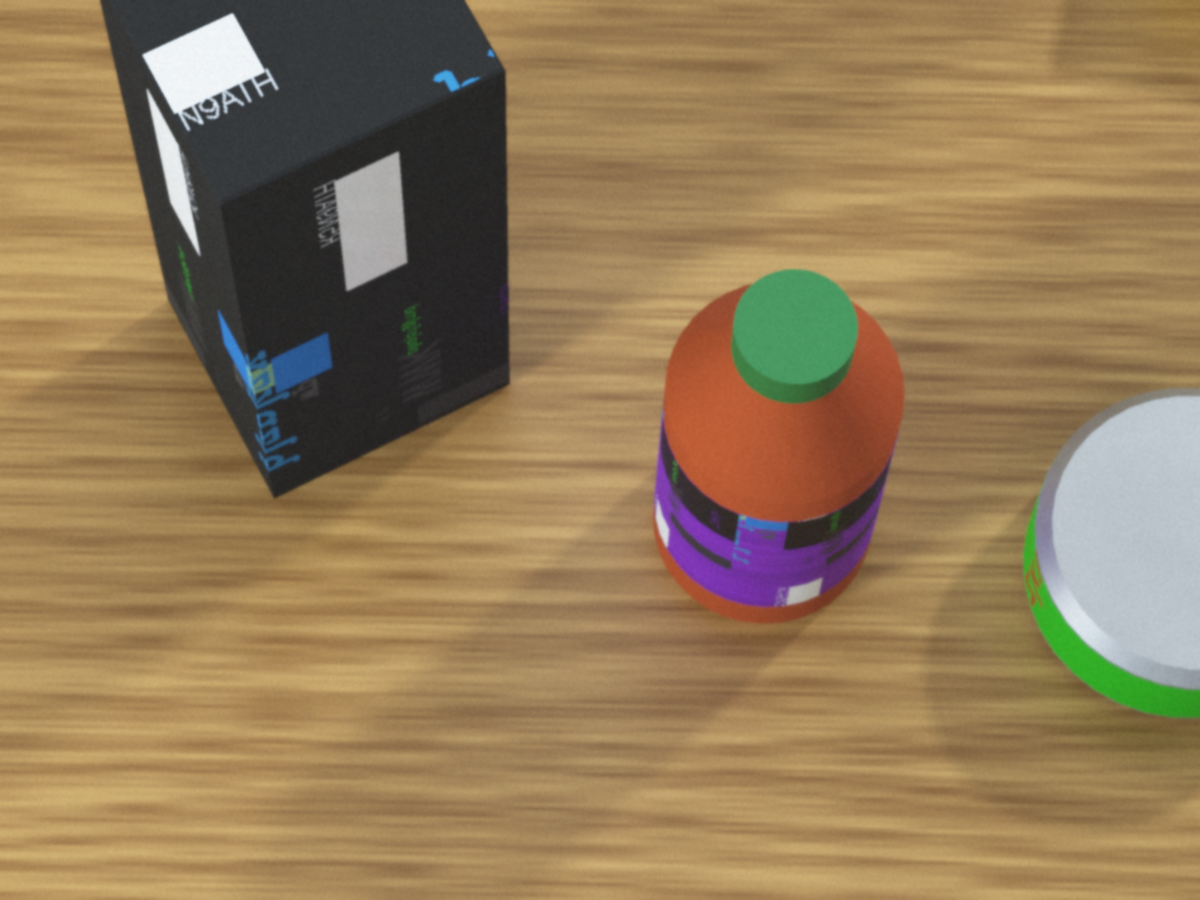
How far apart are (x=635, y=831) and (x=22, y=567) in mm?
182

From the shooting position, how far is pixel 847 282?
42.20 inches

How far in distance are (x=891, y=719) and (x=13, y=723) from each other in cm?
23.6

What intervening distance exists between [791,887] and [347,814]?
120 millimetres

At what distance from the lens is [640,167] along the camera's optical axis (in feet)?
3.55

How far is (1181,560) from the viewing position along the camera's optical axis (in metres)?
1.01

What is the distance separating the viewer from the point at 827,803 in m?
1.02

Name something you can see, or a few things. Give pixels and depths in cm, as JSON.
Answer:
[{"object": "bottle", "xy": [775, 447], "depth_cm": 93.5}]

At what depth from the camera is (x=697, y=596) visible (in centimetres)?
103.4

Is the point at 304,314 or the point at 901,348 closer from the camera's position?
the point at 304,314

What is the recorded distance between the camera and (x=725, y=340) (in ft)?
3.07

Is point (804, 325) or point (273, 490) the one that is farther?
point (273, 490)

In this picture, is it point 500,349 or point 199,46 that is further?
point 500,349

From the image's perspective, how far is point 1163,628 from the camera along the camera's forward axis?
1.00 metres

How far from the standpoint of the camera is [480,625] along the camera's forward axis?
1034 mm

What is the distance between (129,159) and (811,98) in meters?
0.20

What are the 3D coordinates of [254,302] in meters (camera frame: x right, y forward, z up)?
(-0.083, 0.920, 0.036)

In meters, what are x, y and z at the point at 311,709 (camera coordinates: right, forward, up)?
(-0.078, 1.025, -0.070)
